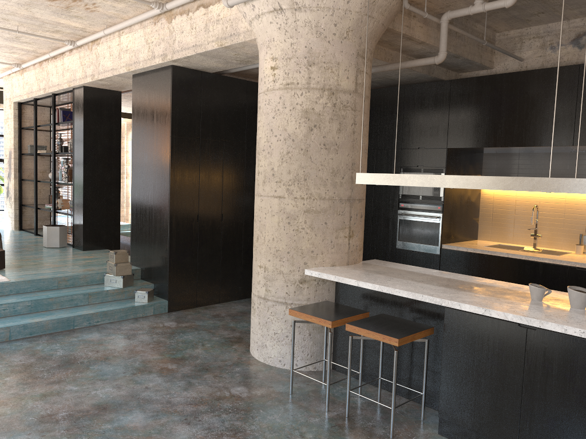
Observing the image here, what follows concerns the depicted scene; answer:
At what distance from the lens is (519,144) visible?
573cm

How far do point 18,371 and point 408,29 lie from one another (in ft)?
16.6

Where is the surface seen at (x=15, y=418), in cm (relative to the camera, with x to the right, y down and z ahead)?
(-192, 138, 351)

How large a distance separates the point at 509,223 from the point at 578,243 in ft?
2.86

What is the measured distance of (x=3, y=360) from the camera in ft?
14.9

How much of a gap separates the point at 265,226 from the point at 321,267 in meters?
0.65

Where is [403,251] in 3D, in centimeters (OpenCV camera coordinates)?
(149, 43, 689)

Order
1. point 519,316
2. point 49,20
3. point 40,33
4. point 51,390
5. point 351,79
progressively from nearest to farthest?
point 519,316
point 51,390
point 351,79
point 49,20
point 40,33

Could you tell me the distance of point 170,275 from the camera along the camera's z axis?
628 cm

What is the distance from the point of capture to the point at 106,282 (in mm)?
6288

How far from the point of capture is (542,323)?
2.98 metres

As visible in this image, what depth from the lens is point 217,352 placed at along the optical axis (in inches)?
195

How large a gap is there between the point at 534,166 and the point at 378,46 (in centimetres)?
260

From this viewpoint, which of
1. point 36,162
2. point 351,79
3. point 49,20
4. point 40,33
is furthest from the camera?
point 36,162

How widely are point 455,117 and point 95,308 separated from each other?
4.86 m

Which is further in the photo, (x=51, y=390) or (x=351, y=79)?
(x=351, y=79)

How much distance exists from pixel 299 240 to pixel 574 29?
457 cm

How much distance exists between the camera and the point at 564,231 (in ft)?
20.9

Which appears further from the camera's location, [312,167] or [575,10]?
[575,10]

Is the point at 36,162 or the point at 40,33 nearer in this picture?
the point at 40,33

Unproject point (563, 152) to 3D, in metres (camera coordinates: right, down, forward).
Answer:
(3.38, -0.83, 6.35)

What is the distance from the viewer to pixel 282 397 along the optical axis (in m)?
4.00

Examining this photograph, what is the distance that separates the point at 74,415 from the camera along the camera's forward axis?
3.58 m
